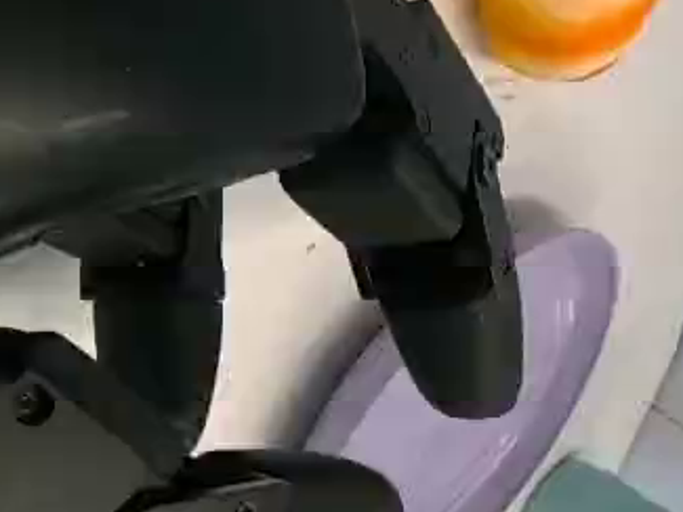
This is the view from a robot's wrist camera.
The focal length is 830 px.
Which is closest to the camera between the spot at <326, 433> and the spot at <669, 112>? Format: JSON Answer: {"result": "spot at <326, 433>"}
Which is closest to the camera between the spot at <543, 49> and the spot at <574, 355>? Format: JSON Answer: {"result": "spot at <543, 49>"}
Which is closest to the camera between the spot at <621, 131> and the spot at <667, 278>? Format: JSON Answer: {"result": "spot at <621, 131>"}
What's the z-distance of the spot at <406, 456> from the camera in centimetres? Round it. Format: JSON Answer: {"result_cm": 36}
